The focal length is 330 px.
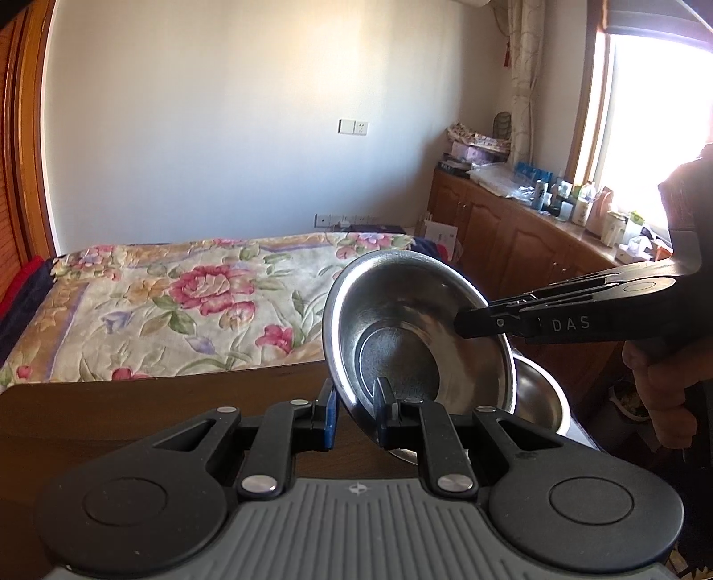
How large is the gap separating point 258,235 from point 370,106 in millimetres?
1015

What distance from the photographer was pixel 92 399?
24.9 cm

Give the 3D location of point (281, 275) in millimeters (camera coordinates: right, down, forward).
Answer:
(-249, -107, 1027)

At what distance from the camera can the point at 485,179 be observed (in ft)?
5.16

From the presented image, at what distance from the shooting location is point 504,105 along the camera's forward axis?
1740mm

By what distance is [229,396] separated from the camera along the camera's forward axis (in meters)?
0.29

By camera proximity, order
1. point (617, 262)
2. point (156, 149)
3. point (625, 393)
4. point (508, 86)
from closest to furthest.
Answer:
point (617, 262)
point (625, 393)
point (156, 149)
point (508, 86)

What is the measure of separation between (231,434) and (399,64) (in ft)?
6.83

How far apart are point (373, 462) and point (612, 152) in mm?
1897

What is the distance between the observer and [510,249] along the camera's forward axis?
1.46m

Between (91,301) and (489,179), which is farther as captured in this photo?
(489,179)

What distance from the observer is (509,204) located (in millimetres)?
1422

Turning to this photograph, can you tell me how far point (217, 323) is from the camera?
78.7 centimetres

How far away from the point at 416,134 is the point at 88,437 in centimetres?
209.2

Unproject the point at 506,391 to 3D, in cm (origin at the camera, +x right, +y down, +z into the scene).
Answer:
(9.0, 5.0, 18.7)

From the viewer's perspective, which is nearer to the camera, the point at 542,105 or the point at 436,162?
the point at 542,105

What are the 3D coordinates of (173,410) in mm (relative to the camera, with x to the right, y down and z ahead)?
(-177, 94, 267)

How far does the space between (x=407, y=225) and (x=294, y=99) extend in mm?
1091

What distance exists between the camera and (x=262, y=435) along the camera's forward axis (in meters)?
0.08

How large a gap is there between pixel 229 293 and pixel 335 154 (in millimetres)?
1234

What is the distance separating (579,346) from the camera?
1.10m

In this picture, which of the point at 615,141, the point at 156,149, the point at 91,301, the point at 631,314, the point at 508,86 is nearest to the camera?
the point at 631,314
